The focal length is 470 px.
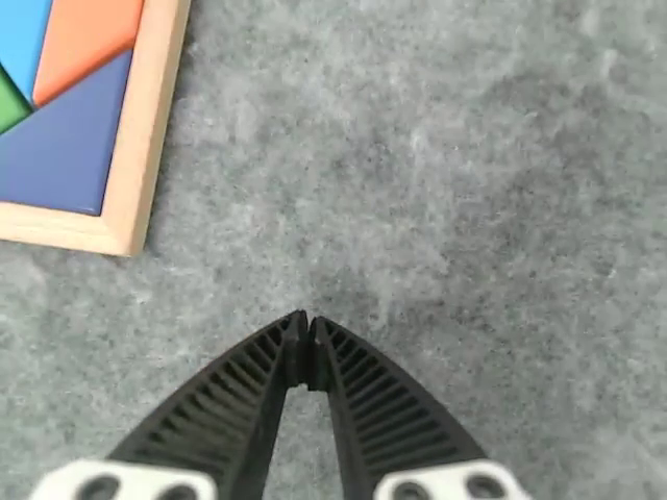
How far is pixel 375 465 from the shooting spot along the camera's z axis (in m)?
0.080

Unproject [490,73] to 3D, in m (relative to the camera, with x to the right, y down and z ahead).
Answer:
(0.049, -0.051, 0.143)

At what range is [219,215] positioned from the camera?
14.1 centimetres

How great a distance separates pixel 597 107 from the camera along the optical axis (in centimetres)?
14.2

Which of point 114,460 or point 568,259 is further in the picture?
point 568,259

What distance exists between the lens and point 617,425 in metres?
0.135

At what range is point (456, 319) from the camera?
0.451ft

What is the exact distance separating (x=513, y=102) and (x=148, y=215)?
0.113 meters

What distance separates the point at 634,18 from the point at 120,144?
157mm

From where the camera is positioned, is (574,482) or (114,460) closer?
(114,460)

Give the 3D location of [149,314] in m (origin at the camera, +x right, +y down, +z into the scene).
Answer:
(-0.052, 0.021, 0.139)

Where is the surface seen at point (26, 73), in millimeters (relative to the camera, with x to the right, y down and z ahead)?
(-85, -48, 134)

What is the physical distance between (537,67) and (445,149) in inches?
1.47

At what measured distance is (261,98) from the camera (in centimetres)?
14.4

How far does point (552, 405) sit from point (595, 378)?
1.5 cm

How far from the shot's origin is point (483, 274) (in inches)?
5.45

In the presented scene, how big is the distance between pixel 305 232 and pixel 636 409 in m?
0.107

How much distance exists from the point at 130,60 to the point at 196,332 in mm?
80

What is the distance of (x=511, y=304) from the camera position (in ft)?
0.452

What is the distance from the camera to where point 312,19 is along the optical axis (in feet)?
0.479

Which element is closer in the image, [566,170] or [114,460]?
[114,460]
